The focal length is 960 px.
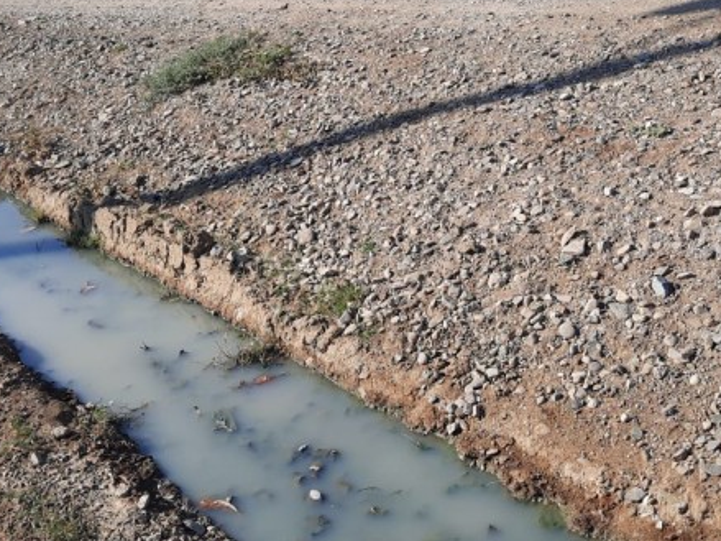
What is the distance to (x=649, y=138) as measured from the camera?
733 cm

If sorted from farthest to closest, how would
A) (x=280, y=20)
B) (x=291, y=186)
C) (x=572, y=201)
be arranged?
1. (x=280, y=20)
2. (x=291, y=186)
3. (x=572, y=201)

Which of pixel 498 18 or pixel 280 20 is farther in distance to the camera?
pixel 280 20

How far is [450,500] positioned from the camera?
5.42 m

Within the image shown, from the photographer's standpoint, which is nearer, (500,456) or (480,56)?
(500,456)

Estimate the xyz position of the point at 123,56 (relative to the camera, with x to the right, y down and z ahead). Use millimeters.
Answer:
(-3352, -3021, 13252)

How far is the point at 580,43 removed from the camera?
9247mm

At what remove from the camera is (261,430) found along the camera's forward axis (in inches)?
245

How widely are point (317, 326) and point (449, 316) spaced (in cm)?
97

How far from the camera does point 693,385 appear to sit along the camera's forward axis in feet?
17.5

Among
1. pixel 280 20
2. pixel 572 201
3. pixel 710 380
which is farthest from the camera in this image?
pixel 280 20

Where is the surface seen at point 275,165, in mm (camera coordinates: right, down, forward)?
(-791, -973, 8782)

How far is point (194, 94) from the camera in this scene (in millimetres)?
10834

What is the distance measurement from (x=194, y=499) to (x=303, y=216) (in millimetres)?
2860

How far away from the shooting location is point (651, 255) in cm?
618

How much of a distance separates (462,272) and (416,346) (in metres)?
0.69

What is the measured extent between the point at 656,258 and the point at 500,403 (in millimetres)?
1410

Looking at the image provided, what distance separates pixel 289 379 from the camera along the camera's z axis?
6.67 metres

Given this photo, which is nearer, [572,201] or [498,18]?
[572,201]

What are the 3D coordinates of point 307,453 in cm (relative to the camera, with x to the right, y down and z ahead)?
(-33, 111, 597)

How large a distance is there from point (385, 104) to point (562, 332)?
3.98 m

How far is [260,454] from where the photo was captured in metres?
6.03

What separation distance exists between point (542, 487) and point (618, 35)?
17.8ft
